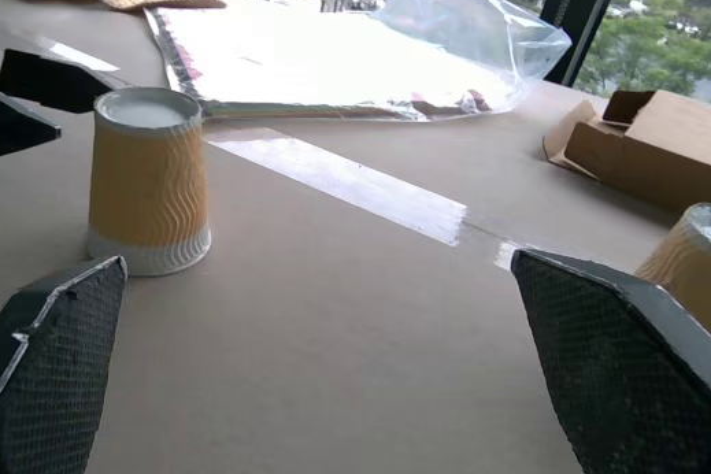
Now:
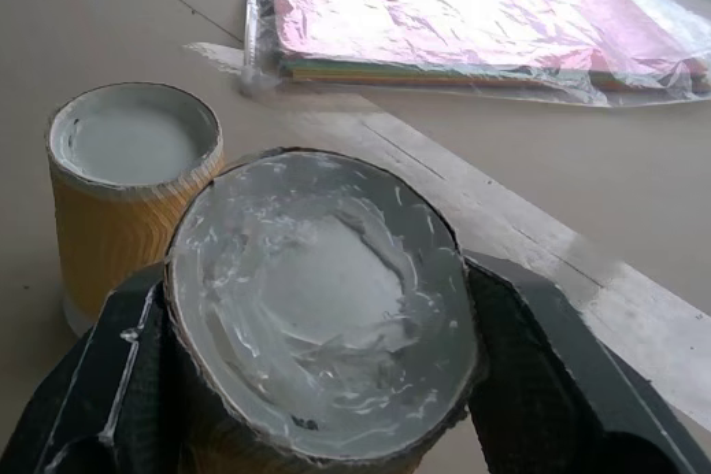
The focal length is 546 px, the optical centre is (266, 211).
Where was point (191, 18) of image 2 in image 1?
[126, 87]
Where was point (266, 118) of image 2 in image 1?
hidden
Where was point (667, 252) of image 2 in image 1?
[476, 193]
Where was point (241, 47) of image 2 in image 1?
hidden
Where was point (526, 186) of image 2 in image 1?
[384, 168]
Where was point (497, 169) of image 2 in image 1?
[364, 160]
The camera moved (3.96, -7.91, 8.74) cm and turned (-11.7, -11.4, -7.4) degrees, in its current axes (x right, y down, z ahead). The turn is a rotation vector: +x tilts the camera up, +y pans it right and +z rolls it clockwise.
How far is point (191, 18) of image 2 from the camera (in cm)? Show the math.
Same point in image 1: (126, 87)
Lens distortion: small
Without the rotation = (126, 87) rotated by (11.7, 11.4, 7.4) degrees = (257, -43)
Disparity in x = 257 - 191 = 66 px
Pixels from centre = 257 - 266 = -9 px
Depth = (focal length × move right - pixels from centre × move ahead) / disparity = (546 × 3.96 - (-9) × 8.74) / 66 = (2162.16 - (-78.66)) / 66 = 2240.82 / 66 = 34.0 cm
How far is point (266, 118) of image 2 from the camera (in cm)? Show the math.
Same point in image 1: hidden, so can't triangulate
Estimated depth ≈ 28.2 cm
